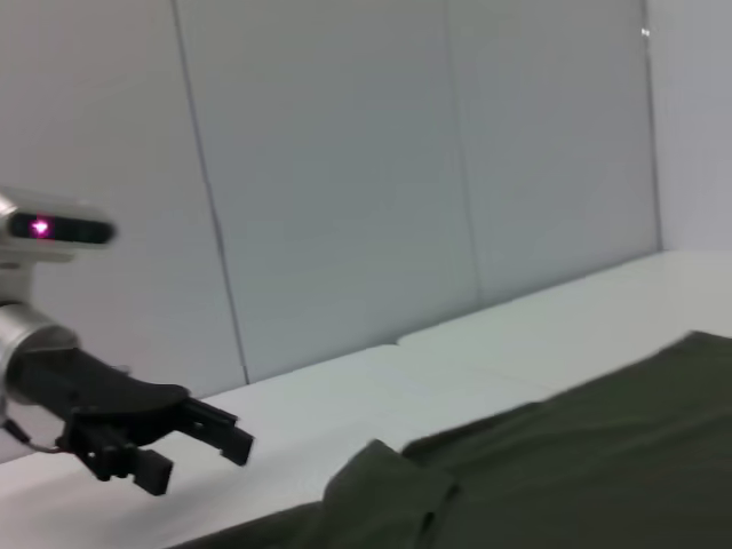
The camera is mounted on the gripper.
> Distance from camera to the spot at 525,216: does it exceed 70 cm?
yes
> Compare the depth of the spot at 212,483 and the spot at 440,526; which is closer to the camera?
the spot at 440,526
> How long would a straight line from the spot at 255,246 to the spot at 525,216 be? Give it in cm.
roughly 45.5 cm
